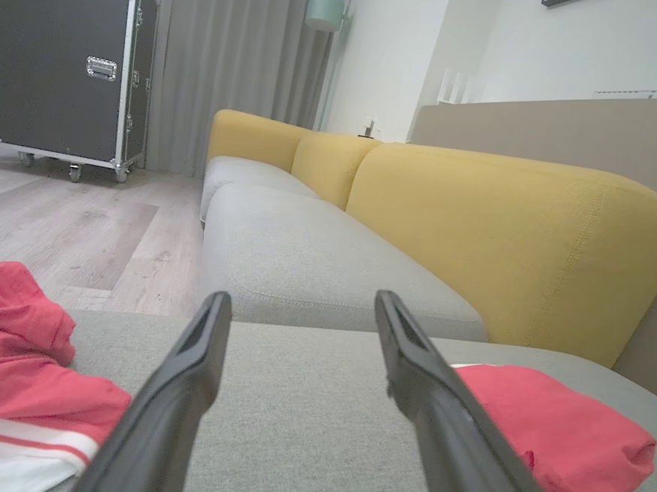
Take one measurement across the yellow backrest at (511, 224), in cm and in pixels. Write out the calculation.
True size ≈ 42.4 cm
Edges: (488, 334), (525, 159)
Apparent size = sqrt((525 - 488)^2 + (334 - 159)^2) = 179 px
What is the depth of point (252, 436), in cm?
25.7
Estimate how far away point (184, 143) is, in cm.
329.7
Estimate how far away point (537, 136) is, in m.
1.141
